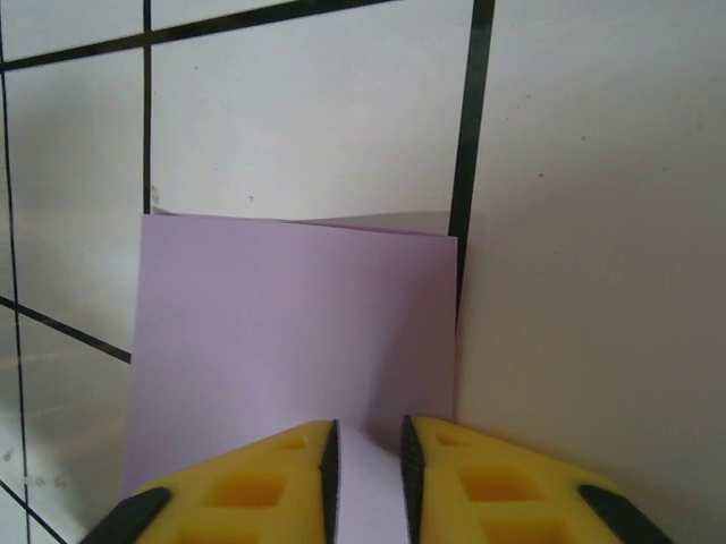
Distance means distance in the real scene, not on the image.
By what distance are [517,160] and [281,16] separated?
64 mm

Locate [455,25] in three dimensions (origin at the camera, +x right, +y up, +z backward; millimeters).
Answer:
(17, 45, -80)

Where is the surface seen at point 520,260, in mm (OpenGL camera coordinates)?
(28, 3, -78)

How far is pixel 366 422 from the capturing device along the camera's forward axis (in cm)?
9.9

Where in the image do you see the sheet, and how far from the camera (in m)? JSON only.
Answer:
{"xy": [295, 328], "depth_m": 0.106}

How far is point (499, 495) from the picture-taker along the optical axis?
7.2cm

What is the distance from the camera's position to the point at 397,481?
0.317 ft

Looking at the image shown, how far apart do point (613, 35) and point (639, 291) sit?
39 mm

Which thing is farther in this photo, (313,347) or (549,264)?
(313,347)

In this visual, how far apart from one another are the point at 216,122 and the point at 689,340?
0.11 meters

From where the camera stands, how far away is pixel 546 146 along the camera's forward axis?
7.4 centimetres

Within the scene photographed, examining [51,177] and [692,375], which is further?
[51,177]

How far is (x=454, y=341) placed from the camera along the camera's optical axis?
8.6cm

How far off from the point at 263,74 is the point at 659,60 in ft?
0.26

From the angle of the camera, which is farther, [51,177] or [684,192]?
[51,177]

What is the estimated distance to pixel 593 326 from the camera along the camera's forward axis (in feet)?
0.24

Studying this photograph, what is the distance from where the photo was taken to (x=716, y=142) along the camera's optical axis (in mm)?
62

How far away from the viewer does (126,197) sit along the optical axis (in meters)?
0.14
